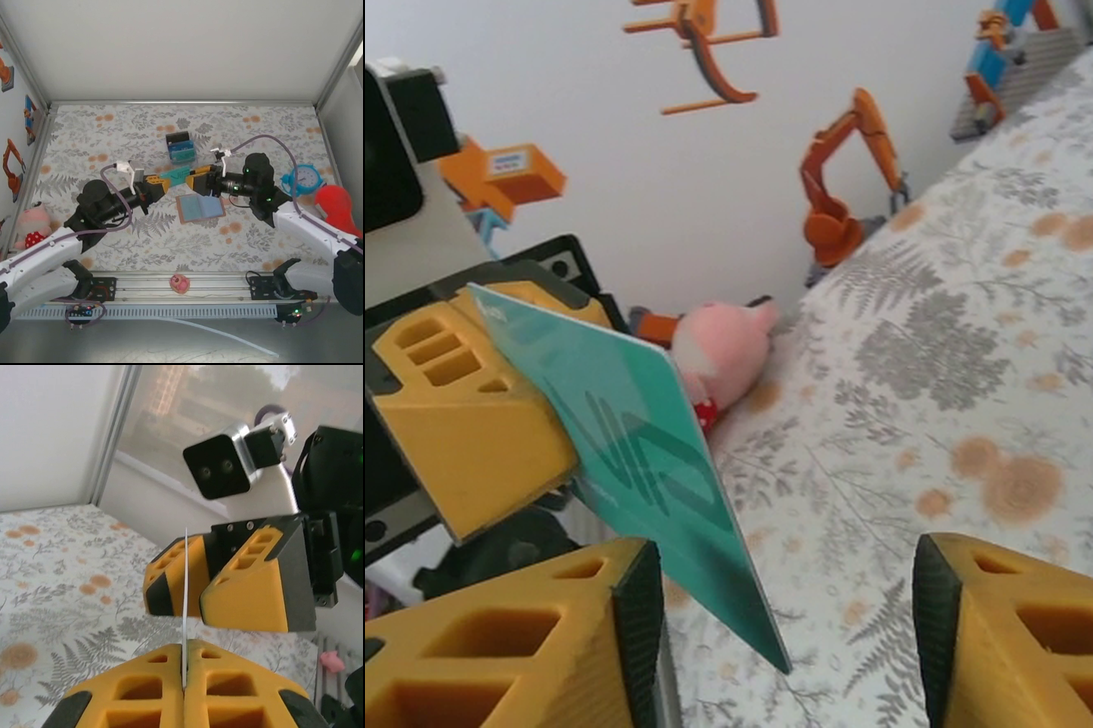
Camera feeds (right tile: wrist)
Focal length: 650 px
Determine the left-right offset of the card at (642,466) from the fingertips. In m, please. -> left by 0.02 metres
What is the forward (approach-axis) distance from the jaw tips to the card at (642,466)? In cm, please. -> 1 centimetre
